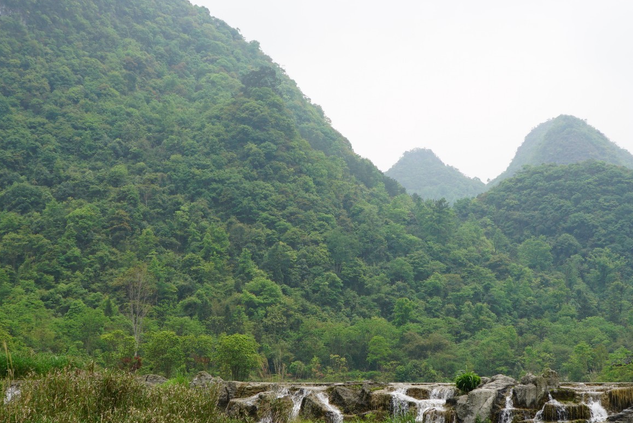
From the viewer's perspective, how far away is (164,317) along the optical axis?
55.5 meters

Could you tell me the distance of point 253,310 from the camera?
58960 mm

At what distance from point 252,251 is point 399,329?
20246 mm

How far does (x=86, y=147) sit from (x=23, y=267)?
2508 centimetres

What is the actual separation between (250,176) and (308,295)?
67.7ft

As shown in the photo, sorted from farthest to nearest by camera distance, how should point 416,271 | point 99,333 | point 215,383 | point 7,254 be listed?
point 416,271 → point 7,254 → point 99,333 → point 215,383

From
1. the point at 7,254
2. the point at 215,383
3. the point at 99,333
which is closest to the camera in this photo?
the point at 215,383

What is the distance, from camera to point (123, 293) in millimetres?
57619

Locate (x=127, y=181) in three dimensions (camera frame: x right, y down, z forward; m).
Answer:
(-22.55, -3.51, 74.28)

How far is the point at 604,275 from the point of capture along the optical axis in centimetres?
7750

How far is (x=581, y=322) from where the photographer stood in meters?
64.3

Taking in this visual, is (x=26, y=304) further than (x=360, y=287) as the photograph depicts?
No

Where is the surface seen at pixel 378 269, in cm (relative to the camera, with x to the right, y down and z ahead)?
(719, 677, 7280)

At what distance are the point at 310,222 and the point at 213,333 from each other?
23.0 metres

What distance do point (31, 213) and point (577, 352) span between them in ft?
179

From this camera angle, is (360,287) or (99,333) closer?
(99,333)

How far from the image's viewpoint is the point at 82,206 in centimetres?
6762

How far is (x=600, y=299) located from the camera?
7340cm

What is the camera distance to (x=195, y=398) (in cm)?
1108

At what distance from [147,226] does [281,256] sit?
49.9 feet

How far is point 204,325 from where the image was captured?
56.3 meters

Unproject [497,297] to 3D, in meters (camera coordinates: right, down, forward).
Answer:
(19.69, 9.45, 68.64)

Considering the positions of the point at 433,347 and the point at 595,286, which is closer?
the point at 433,347
